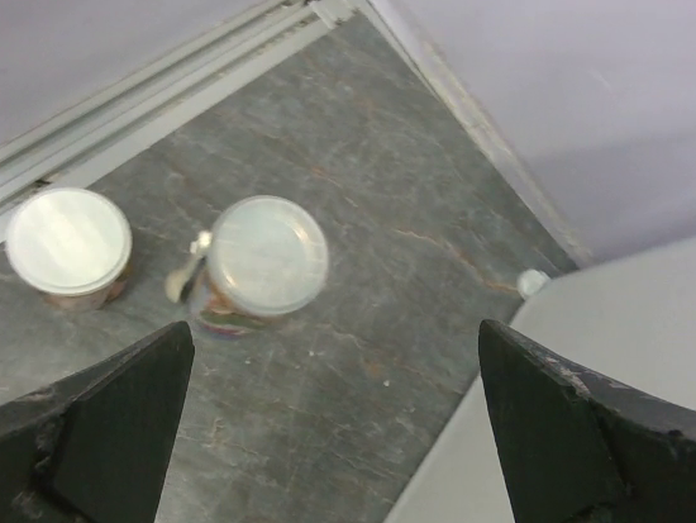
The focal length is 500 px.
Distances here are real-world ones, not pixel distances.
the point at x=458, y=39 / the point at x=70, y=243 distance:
41.5 centimeters.
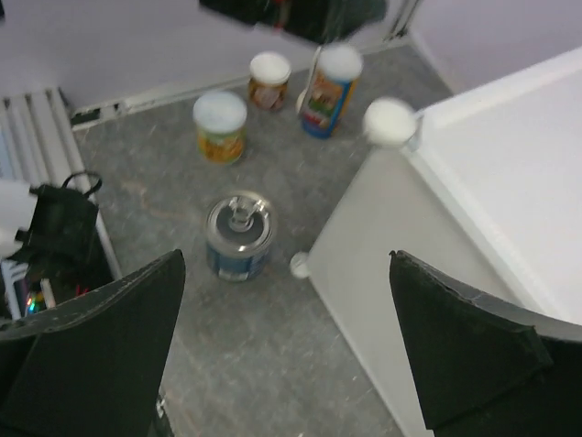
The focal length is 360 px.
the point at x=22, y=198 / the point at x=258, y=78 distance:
37.6 centimeters.
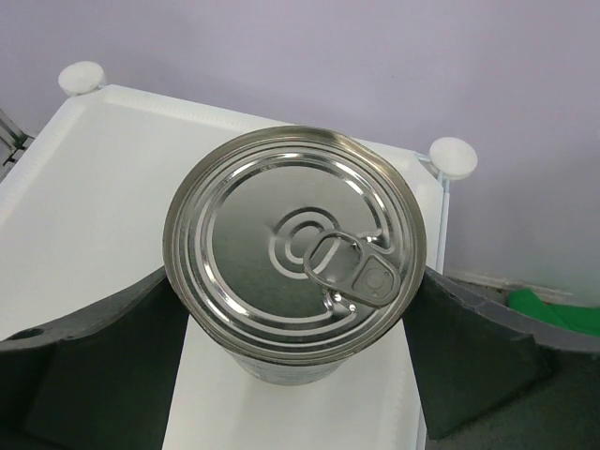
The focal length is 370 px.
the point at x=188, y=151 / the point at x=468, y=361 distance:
23.7 centimeters.
